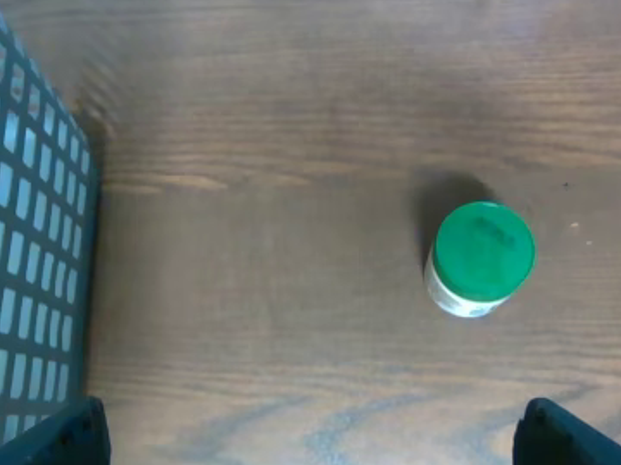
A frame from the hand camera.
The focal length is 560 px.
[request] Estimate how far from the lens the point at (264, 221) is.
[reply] 0.483 metres
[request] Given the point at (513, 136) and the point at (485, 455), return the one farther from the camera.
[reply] the point at (513, 136)
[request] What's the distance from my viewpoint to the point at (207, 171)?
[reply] 0.503 metres
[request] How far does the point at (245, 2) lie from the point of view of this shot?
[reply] 0.556 metres
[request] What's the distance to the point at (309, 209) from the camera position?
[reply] 0.483 metres
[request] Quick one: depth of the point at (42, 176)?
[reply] 0.380 metres
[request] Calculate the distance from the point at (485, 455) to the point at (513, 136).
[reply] 0.263 metres
